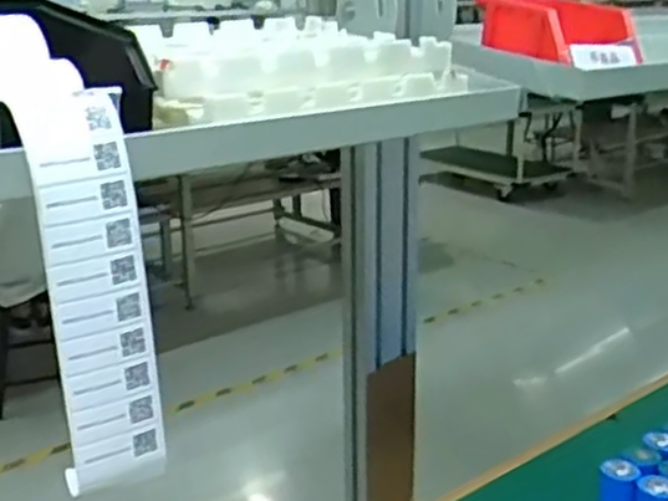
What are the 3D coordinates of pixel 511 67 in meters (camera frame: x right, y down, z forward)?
(0.174, -0.178, 0.843)

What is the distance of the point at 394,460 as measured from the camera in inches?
41.19

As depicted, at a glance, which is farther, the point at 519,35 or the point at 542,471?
the point at 542,471

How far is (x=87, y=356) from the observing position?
500 mm

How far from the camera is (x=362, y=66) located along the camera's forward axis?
628 mm

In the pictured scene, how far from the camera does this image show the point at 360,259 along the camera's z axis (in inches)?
38.28

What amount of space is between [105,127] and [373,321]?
555 millimetres

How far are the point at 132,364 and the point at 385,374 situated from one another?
0.532 meters

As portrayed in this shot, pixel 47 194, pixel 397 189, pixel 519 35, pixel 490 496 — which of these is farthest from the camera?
pixel 490 496

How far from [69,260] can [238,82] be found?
17.4 cm

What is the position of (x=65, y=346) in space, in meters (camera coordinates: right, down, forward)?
(-0.151, 0.054, 0.492)

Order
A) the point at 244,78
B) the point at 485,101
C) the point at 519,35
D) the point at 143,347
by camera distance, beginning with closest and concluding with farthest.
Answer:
the point at 143,347
the point at 244,78
the point at 485,101
the point at 519,35

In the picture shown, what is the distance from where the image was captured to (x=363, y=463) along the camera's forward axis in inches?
40.84

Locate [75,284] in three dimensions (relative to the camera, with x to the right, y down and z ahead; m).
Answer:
(-0.144, 0.019, 0.488)

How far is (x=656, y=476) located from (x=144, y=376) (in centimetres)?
59.5

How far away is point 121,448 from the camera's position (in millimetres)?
524

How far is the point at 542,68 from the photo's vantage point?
32.14 inches

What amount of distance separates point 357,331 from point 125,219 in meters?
0.536

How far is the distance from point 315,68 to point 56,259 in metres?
0.229

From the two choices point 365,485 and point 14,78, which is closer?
point 14,78

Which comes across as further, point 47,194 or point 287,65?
point 287,65

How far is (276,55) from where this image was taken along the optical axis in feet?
1.952

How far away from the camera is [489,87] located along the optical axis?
2.502 ft
